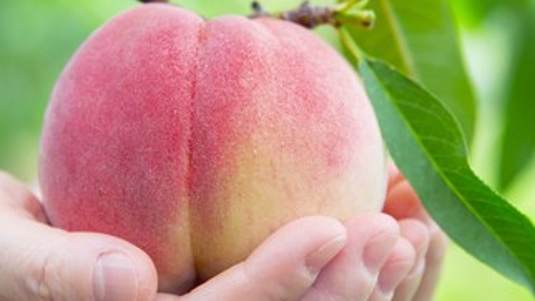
What depth would a depth sensor at the camera report for the green leaf at pixel column 454, row 180?
a) 18.6 inches b) 9.3 inches c) 4.7 inches d) 2.3 inches
a
Please tell me the depth of the ripe peach at pixel column 206, row 137 as seen from the camera.
a) 34.4 inches b) 63.7 inches c) 10.0 inches d) 18.6 inches
d
If I'm looking through this camera, how far away is the spot at pixel column 369, row 115?
a) 42.5 inches b) 19.4 inches
b
Can you tell how far the spot at pixel column 487, row 241 is from the camera?
a) 51.8 inches b) 31.0 inches c) 18.5 inches
c
I want to know how far the spot at pixel column 366, row 98 is from the camera.
a) 11.6 inches b) 6.9 inches c) 19.5 inches d) 33.0 inches
c
how far away is the spot at pixel column 271, row 160 from the camera in this shot
a) 18.5 inches b) 9.2 inches c) 13.1 inches
a
